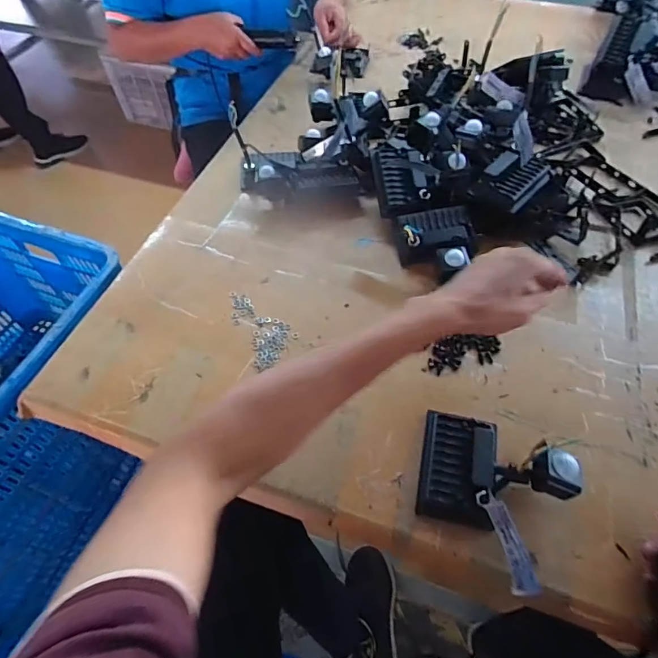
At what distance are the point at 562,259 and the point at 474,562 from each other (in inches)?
16.93

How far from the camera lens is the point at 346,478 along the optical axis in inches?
18.27

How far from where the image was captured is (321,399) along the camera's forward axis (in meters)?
0.372

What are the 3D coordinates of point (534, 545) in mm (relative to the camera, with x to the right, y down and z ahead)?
(195, 205, 429)

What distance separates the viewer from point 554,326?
1.858 feet

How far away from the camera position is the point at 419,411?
0.500m

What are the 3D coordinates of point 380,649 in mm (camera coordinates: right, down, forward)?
(101, 631, 891)

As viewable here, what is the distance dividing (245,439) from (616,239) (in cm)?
59.6

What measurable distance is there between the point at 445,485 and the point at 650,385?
285mm

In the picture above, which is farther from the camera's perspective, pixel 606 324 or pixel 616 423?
pixel 606 324

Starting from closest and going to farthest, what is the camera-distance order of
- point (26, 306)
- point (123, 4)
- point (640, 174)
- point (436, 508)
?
point (436, 508), point (640, 174), point (123, 4), point (26, 306)

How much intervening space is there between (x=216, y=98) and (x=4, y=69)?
1.282 metres

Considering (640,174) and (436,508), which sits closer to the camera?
(436,508)

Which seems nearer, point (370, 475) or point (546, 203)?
point (370, 475)

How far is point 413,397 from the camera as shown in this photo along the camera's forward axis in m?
0.509

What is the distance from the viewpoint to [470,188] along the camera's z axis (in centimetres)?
63.2

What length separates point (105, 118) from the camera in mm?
2208

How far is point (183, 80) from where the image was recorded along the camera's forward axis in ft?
3.582

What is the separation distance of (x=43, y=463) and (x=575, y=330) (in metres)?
0.805

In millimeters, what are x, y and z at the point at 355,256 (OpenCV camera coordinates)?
(38, -101, 634)

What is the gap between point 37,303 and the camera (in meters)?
1.058

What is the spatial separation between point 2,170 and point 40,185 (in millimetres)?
172

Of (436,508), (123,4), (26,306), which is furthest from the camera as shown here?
(26,306)
